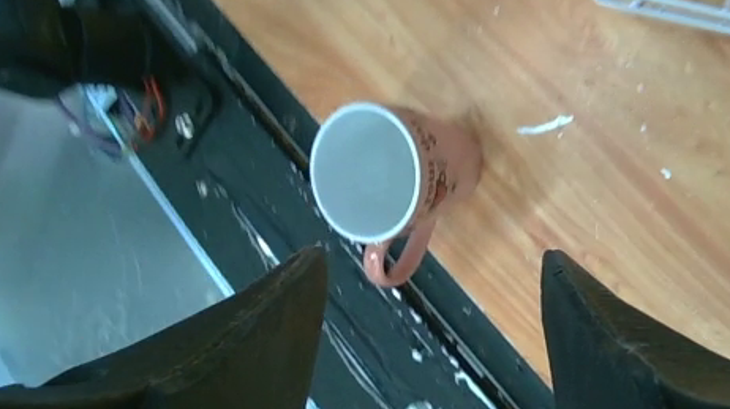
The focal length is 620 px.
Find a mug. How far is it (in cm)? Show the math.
Location: (387, 165)
Opposite edges: (342, 234), (428, 115)
Size in the image = sqrt((428 - 342)**2 + (234 - 115)**2) = 147 px
Real size ~ 7.4 cm
Distance = focal length * real size / size in the image = 620 * 7.4 / 147 = 31.2 cm
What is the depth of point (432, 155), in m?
0.300
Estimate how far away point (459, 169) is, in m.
0.333
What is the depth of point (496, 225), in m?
0.370
